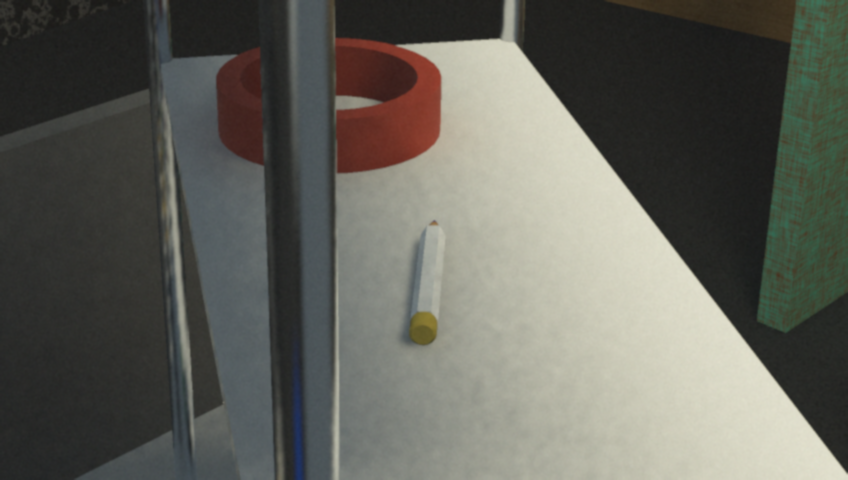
The z-distance from the camera to the pencil at pixel (427, 285) is 21.8 in.
The distance between the lens and the point at (661, 370) is 20.5 in.
The distance separating the point at (177, 474) and the pencil at pixel (427, 285) is roughly 14.4 in.
Seen from the camera, the point at (425, 358) lies at a depth of 20.7 in.
The point at (361, 229) is at a depth of 24.0 in.
A straight line from the point at (661, 370) to the point at (672, 337) would be 0.9 in long.
